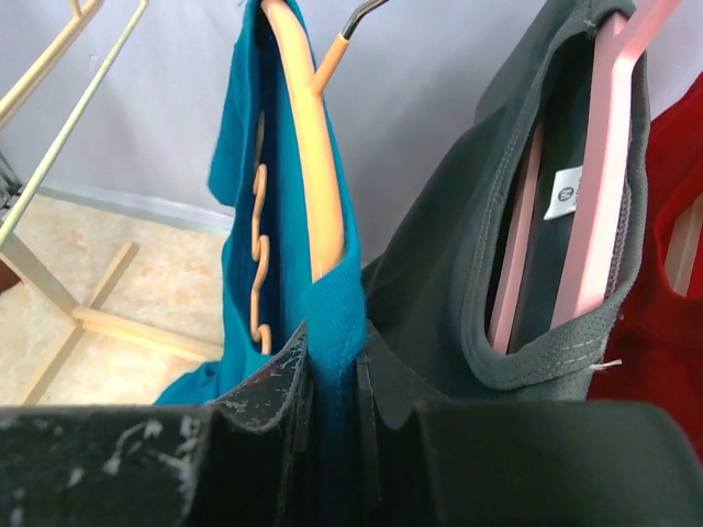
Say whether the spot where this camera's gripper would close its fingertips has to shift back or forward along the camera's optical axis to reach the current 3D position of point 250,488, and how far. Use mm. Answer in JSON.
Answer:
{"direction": "back", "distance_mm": 100}

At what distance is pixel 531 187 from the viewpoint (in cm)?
21.6

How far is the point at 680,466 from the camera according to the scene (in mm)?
32

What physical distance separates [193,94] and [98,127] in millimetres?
185

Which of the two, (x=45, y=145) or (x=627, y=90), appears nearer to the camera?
(x=627, y=90)

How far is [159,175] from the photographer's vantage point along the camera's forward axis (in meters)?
0.67

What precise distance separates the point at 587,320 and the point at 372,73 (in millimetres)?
400

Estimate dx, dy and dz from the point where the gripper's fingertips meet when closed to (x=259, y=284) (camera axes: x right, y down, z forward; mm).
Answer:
(-41, -12, 60)

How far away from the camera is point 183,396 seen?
484 millimetres

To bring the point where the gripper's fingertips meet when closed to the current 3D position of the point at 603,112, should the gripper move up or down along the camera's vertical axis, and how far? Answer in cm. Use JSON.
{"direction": "up", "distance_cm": 7.4}

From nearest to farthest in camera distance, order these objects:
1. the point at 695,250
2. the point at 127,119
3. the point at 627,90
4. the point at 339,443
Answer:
the point at 339,443 → the point at 627,90 → the point at 695,250 → the point at 127,119

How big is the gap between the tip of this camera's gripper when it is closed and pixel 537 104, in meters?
0.14

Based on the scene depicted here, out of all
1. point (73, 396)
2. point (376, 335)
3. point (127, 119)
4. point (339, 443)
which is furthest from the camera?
point (127, 119)

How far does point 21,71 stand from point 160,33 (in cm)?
23.1

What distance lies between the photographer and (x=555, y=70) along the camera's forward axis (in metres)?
0.19

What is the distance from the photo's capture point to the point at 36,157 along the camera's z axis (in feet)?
2.25

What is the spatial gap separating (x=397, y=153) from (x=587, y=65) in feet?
1.17

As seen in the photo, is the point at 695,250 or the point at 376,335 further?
the point at 695,250

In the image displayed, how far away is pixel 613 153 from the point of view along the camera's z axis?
14.0 centimetres

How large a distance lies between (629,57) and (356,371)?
0.14 meters

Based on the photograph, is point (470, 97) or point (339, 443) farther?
point (470, 97)

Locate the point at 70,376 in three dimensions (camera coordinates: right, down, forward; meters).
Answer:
(-0.365, 0.142, 0.553)

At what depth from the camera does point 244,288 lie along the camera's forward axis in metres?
0.22

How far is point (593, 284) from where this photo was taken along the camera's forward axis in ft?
0.44

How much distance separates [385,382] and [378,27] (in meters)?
0.42

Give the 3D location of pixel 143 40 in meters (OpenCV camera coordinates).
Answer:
(-0.236, -0.258, 0.483)

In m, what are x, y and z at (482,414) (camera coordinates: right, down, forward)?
(0.011, 0.012, 0.034)
